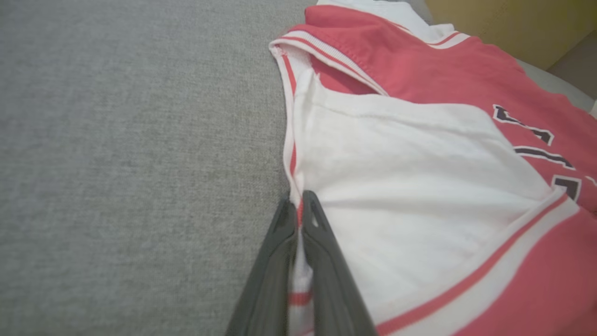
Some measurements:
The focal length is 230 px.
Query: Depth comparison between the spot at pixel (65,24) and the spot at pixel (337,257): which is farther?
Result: spot at pixel (65,24)
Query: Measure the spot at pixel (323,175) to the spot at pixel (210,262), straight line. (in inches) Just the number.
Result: 2.3
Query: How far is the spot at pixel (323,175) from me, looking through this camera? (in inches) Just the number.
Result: 4.1
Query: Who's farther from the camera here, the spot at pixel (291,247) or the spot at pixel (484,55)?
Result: spot at pixel (484,55)
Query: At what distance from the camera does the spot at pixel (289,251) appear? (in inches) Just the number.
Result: 3.0
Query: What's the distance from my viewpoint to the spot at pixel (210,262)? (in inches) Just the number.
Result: 3.0
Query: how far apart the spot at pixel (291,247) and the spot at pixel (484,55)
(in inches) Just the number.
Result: 9.5
